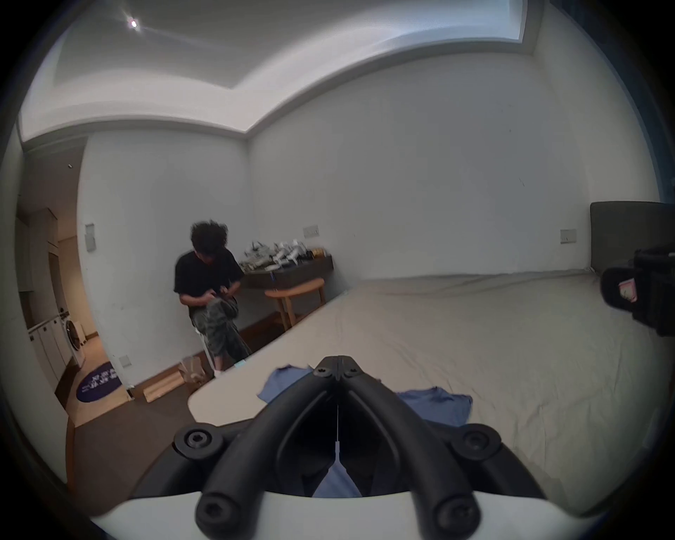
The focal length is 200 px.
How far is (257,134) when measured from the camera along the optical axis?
190.9 centimetres

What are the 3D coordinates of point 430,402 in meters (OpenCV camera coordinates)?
(0.234, 0.331, 0.397)

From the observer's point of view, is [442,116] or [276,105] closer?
[442,116]

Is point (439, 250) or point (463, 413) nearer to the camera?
point (463, 413)

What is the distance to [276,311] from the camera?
234.2 cm

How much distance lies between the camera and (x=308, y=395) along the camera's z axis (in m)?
0.073

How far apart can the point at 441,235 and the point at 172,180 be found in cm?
235.1

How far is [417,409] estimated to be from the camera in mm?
388

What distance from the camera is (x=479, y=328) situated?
641 mm

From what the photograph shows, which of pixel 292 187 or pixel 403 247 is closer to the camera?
pixel 403 247

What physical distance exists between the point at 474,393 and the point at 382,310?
2.173ft

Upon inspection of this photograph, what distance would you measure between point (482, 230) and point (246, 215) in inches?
89.34

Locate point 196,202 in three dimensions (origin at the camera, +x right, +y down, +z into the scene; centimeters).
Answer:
(-136.2, -66.3, 154.5)

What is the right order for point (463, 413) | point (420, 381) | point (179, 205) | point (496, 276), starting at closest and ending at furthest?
point (463, 413) → point (420, 381) → point (496, 276) → point (179, 205)

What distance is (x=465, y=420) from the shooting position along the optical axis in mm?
307

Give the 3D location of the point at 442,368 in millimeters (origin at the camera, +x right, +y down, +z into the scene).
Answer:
(315, 297, 505)

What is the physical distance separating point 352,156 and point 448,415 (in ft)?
5.617

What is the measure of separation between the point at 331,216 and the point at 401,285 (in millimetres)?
853

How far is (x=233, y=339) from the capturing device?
1057mm

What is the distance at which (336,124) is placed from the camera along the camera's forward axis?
1.453 metres

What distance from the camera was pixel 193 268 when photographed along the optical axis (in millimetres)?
1131

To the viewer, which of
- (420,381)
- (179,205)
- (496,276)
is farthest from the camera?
(179,205)

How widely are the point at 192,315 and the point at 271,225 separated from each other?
1.277 metres
